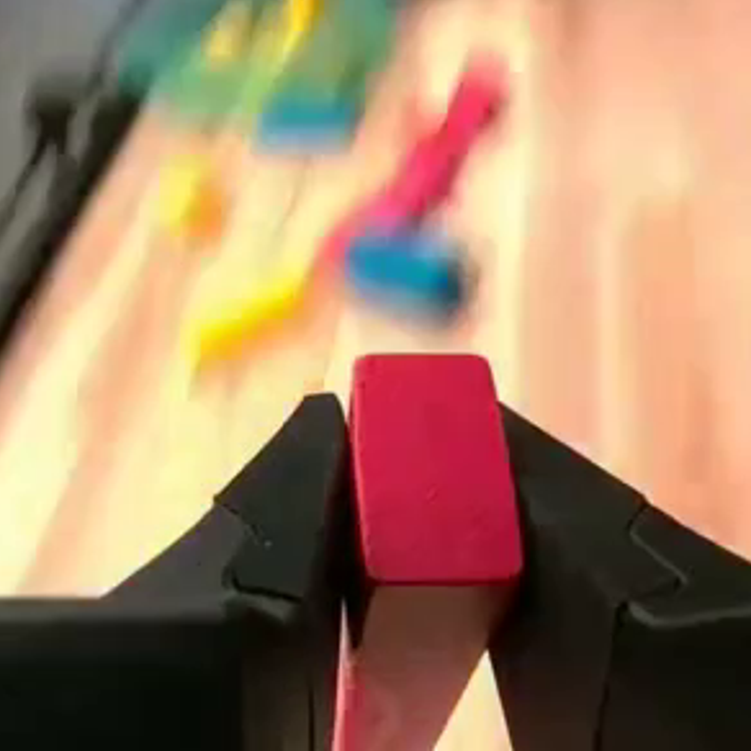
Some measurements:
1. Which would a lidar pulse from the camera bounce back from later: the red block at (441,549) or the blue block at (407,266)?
the blue block
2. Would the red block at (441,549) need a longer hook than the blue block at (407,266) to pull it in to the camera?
no
